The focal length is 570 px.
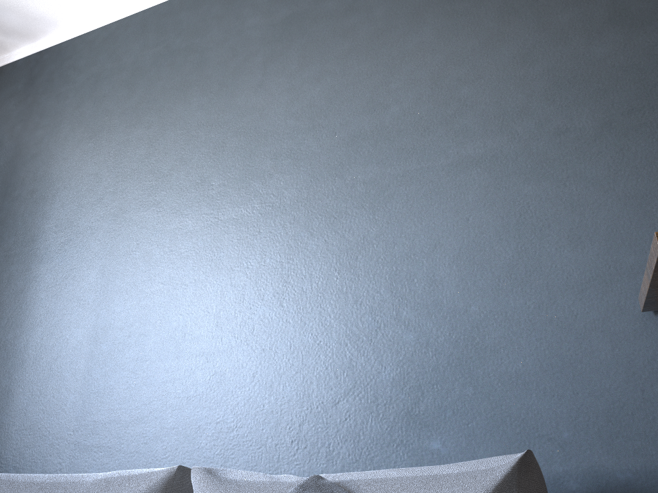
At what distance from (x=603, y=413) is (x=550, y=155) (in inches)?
29.8

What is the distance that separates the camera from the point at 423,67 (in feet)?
6.65

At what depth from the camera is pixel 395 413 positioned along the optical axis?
1.64 meters

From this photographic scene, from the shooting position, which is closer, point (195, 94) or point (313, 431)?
point (313, 431)

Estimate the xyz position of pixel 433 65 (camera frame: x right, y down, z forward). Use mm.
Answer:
(369, -673, 2013)

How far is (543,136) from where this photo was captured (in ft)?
5.76

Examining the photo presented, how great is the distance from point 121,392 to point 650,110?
1956 mm

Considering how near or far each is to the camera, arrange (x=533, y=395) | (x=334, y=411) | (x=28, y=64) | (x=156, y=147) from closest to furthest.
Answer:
(x=533, y=395) → (x=334, y=411) → (x=156, y=147) → (x=28, y=64)

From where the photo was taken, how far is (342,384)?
5.69 ft

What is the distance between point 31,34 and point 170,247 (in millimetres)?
1717

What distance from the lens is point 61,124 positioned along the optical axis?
2.77 metres

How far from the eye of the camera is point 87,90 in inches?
109

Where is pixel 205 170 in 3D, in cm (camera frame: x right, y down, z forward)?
(-49, -34, 227)

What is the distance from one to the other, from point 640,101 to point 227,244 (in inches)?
55.8

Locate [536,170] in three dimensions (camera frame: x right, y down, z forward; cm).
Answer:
(63, -26, 172)

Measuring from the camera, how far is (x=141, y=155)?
246 cm

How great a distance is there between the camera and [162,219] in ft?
7.47

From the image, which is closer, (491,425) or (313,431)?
(491,425)

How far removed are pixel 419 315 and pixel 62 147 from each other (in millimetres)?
1955

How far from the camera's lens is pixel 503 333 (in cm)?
160

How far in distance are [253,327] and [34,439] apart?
985 millimetres

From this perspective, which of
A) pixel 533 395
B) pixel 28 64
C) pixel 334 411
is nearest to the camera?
pixel 533 395

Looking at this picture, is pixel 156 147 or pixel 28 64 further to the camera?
pixel 28 64
